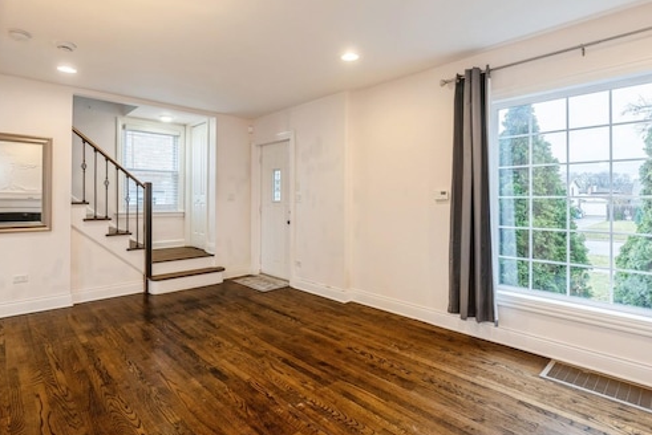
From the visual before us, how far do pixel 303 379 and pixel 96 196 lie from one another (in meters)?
4.21

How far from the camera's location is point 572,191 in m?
3.00

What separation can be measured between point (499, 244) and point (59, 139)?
486cm

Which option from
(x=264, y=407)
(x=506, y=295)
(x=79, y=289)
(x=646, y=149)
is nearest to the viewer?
(x=264, y=407)

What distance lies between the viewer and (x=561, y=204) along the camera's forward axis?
3066 mm

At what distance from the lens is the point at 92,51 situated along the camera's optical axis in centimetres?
305

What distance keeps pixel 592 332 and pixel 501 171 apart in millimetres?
1447

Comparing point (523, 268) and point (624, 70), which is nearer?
point (624, 70)

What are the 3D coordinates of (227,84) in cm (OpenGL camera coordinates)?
(-115, 156, -403)

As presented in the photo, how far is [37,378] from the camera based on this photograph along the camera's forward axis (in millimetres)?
2513

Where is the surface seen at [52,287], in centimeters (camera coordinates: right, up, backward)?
(-313, -78, -401)

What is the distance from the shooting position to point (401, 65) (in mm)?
3547

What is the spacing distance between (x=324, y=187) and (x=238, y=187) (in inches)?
69.7

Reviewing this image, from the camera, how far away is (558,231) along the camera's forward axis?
3.09 meters

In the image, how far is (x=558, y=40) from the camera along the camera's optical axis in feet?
9.33

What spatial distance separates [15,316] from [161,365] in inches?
89.8

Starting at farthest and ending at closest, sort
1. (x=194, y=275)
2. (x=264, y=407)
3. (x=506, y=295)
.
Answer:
(x=194, y=275) > (x=506, y=295) > (x=264, y=407)

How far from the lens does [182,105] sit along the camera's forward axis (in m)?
4.95

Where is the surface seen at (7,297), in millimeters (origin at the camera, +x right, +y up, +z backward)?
(-3415, -848, -3749)

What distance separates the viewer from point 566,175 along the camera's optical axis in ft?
9.94

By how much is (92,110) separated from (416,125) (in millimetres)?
4797

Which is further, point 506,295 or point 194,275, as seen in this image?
point 194,275
